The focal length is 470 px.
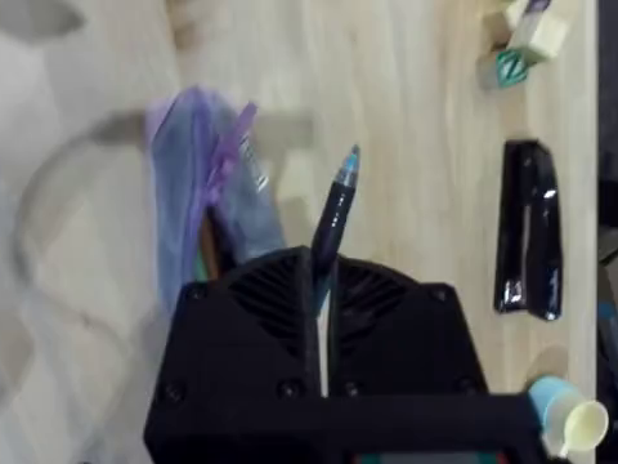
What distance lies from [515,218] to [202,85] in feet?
1.06

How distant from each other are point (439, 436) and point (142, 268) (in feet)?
1.08

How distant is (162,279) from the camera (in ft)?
1.26

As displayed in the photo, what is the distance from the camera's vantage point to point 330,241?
19.3 centimetres

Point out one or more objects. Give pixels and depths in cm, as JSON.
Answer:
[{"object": "pen", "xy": [331, 221], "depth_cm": 19.3}]

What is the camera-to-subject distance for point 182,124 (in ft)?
1.00

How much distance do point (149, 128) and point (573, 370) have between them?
54.5 cm

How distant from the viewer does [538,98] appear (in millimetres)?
460

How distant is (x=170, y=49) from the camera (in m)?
0.36

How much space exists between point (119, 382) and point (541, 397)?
441 millimetres

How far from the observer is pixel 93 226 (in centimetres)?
37.2

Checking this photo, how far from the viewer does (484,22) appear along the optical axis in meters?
0.42

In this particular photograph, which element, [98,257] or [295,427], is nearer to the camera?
[295,427]

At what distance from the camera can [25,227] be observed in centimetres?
35.8

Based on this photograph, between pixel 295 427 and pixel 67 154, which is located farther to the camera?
pixel 67 154

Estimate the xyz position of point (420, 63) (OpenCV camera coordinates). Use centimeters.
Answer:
(9.9, -15.0, 41.6)

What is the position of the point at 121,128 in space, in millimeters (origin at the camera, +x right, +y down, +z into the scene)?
(-143, -79, 360)

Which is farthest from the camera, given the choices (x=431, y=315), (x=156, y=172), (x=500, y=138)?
(x=500, y=138)
